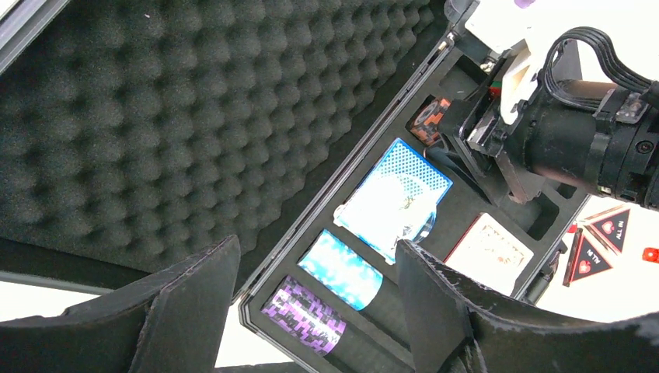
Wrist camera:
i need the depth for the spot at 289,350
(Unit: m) That's 0.295 metres.
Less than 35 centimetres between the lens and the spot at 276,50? yep
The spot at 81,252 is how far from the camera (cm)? Around 19.8 centimetres.
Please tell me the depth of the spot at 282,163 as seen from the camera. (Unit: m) About 0.274 metres from the camera.
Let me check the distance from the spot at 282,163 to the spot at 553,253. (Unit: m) I get 0.278 metres.
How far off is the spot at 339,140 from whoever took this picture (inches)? Estimated at 11.8 inches.
